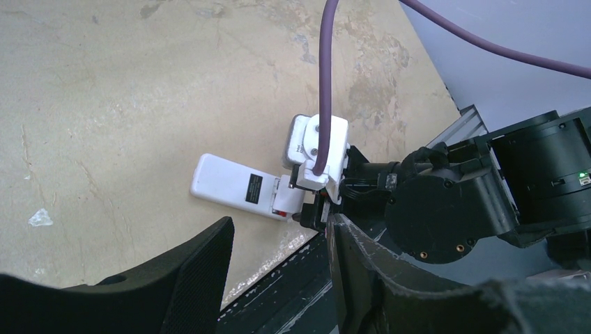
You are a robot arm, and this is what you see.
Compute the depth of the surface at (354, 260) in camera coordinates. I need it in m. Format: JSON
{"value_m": 0.091}
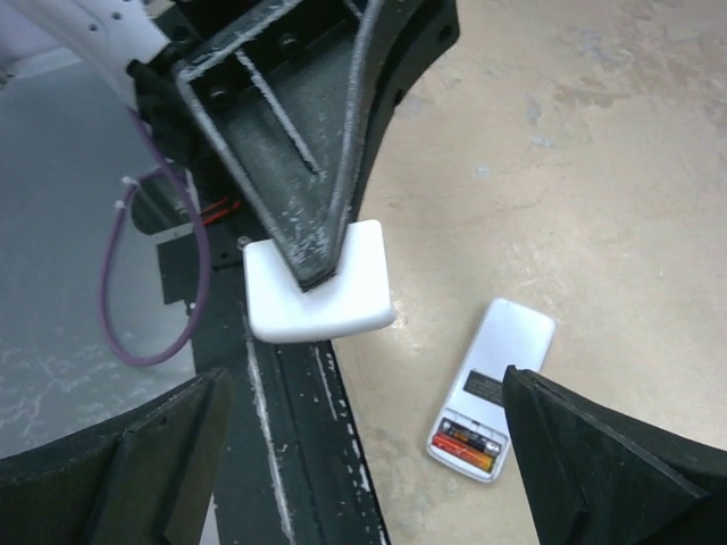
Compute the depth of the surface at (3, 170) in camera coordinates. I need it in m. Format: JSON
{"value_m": 0.534}
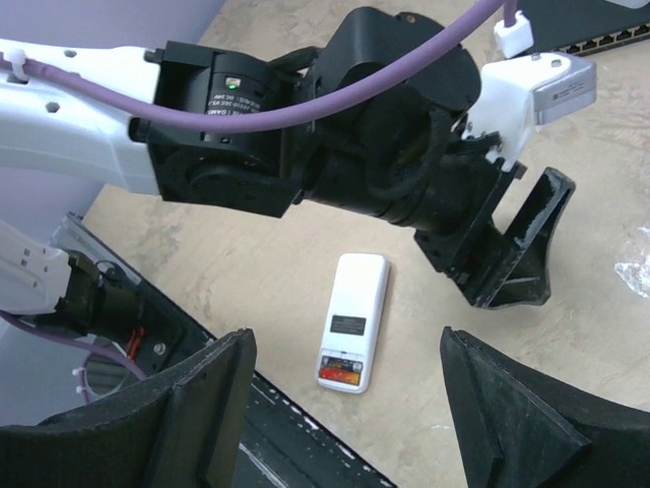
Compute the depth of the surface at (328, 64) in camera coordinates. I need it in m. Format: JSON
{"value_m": 0.214}
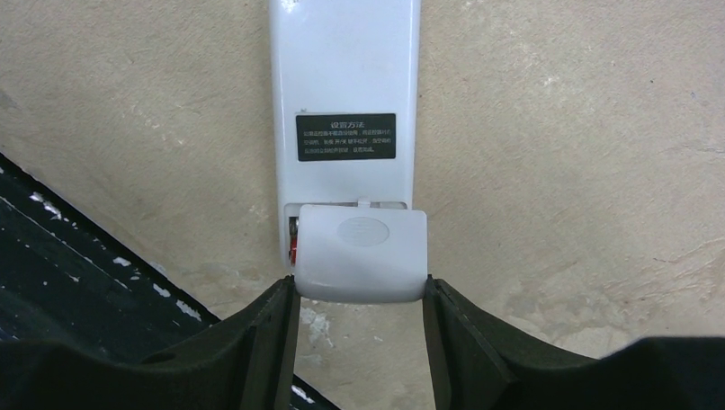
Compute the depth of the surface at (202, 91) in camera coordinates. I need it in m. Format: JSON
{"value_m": 0.155}
